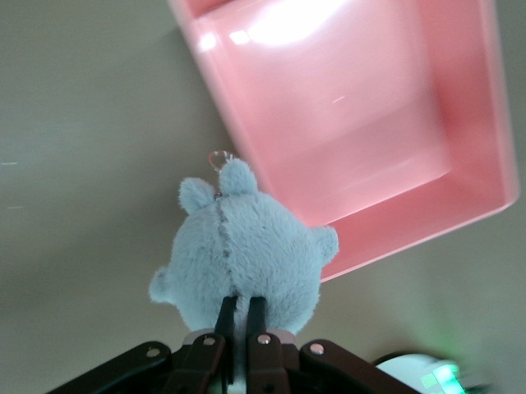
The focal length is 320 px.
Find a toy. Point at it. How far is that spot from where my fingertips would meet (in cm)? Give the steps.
Where the fingertips would meet: pixel (243, 313), depth ≈ 16.4 cm
Toy: pixel (242, 246), depth ≈ 15.4 cm
Ahead = object depth - fingertip depth = 15.4 - 16.4 = -1.0 cm
Right of the fingertips ≈ 0.0 cm
Down from the fingertips ≈ -3.6 cm
Total distance = √(ahead² + right² + down²) = √((-1.0)² + 0.0² + (-3.6)²) = 3.7 cm
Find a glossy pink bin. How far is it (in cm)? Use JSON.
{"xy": [362, 107], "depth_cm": 38.6}
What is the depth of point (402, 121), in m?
0.395
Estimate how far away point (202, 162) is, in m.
0.397
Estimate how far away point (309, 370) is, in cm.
10.5
